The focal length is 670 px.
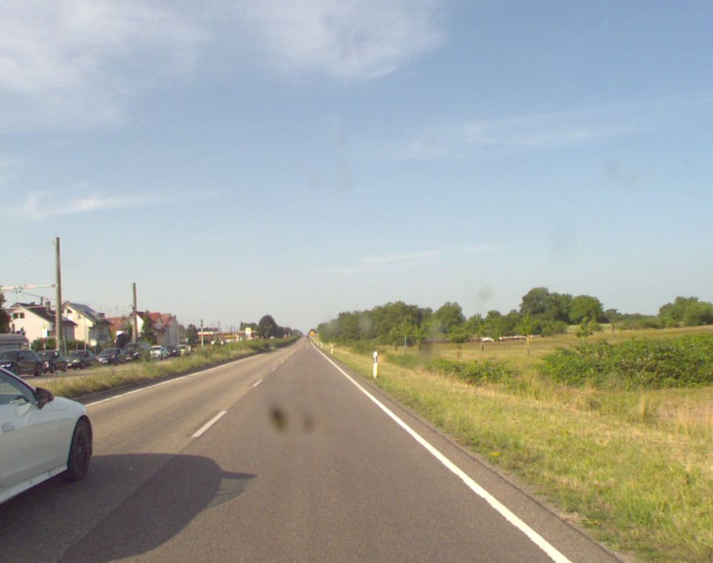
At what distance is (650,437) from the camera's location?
11.6 meters

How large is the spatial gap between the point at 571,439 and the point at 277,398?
10072 mm

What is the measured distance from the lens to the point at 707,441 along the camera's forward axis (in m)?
11.4

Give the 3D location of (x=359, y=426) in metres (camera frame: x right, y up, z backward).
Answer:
(0.02, -2.70, -12.32)

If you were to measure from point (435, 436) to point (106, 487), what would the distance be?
5902 mm

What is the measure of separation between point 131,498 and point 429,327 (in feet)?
246

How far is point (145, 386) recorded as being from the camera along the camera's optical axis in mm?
22807

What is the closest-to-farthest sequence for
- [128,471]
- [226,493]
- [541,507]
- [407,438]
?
1. [541,507]
2. [226,493]
3. [128,471]
4. [407,438]

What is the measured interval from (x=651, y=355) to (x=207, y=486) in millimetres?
24408

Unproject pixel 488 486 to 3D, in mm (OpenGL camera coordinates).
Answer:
(1374, -2162, -7084)

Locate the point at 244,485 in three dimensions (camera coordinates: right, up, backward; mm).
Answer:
(-1258, -2225, -7126)

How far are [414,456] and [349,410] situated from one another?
645cm

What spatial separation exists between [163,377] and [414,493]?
71.7ft

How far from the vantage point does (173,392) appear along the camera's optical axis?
21196 millimetres

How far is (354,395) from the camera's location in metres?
19.6

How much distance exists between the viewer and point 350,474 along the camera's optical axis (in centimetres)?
781

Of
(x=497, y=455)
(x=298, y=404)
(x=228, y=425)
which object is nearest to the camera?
(x=497, y=455)

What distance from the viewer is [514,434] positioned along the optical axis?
37.1 feet

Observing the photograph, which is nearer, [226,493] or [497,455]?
[226,493]

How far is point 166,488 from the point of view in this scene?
688 centimetres

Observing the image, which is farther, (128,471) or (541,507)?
(128,471)

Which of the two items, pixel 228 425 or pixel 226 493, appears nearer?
pixel 226 493

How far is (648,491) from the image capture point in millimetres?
6921
